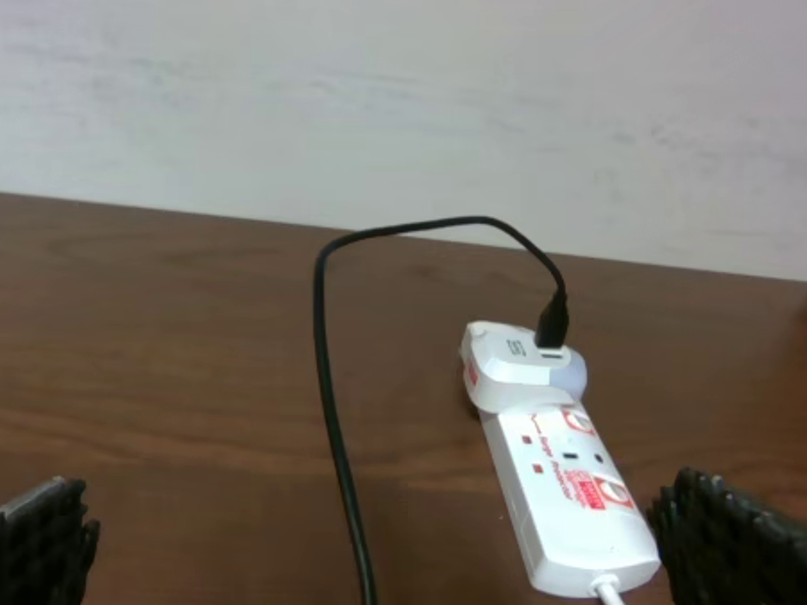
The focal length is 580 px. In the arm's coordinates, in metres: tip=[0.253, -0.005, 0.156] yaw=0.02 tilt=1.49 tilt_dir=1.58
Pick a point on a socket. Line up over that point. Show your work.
Socket: pixel (564, 482)
Going straight down, the gripper lands: below the image
Error right in the image: about 0.119 m
Error up in the image: about 0.156 m
Image right, in the arm's axes = (cos(yaw), sin(yaw)) = (cos(0.02), sin(0.02)) = (1.000, 0.020)
Image up, in the arm's axes = (-sin(yaw), cos(yaw)) = (-0.020, 1.000)
Move = error right * image right + error up * image up = 0.119 * (1.000, 0.020) + 0.156 * (-0.020, 1.000) = (0.116, 0.158) m
Target = tip + move = (0.253, -0.005) + (0.116, 0.158) = (0.369, 0.153) m
Length of the move = sqrt(0.116^2 + 0.158^2) = 0.196 m
Lined up before the move (within 0.02 m)? 0.196 >= 0.02, so no
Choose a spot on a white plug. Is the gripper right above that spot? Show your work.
White plug: pixel (519, 358)
Going straight down, the gripper lands: below the image
Error right in the image: about 0.104 m
Error up in the image: about 0.223 m
Image right, in the arm's axes = (cos(yaw), sin(yaw)) = (cos(0.02), sin(0.02)) = (1.000, 0.020)
Image up, in the arm's axes = (-sin(yaw), cos(yaw)) = (-0.020, 1.000)
Move = error right * image right + error up * image up = 0.104 * (1.000, 0.020) + 0.223 * (-0.020, 1.000) = (0.100, 0.225) m
Target = tip + move = (0.253, -0.005) + (0.100, 0.225) = (0.353, 0.220) m
Length of the move = sqrt(0.100^2 + 0.225^2) = 0.246 m
Lined up (within 0.02 m)? 0.246 >= 0.02, so no
